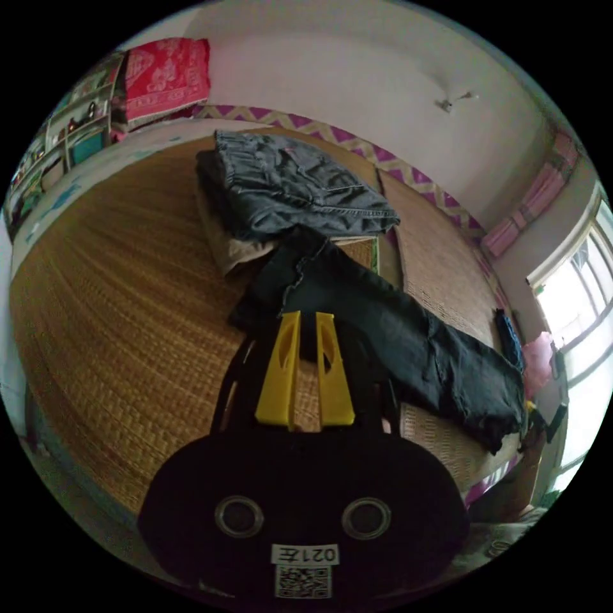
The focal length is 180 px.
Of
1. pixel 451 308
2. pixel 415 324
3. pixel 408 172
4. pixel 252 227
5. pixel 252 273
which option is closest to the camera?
pixel 252 227

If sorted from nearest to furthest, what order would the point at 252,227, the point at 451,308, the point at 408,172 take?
1. the point at 252,227
2. the point at 451,308
3. the point at 408,172

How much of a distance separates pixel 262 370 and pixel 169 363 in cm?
17.4

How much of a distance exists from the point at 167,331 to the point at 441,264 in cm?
84.4

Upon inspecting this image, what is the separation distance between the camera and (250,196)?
20.2cm

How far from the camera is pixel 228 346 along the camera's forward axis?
0.21m

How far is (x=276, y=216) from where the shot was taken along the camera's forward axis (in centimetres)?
22.9

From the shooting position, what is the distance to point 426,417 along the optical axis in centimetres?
25.9

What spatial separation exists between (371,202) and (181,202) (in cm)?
42.7

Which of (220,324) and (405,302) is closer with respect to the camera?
(220,324)

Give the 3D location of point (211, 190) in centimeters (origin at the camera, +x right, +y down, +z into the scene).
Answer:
(-16.3, -20.5, 23.9)

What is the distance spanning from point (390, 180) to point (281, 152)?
1245 millimetres

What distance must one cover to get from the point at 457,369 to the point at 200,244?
601mm

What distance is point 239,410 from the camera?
0.06 metres

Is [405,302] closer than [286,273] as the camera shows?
No

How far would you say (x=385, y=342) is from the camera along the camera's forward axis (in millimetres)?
276

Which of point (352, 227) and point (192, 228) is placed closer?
point (192, 228)

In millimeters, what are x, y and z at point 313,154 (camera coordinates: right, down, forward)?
(14, -402, 357)

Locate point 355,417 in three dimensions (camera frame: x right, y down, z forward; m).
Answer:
(0.018, 0.040, 0.061)

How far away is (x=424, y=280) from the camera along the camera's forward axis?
46.0 centimetres

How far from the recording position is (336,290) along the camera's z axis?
283mm

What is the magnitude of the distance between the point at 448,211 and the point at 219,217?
2148 millimetres

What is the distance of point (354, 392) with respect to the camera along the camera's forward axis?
70mm
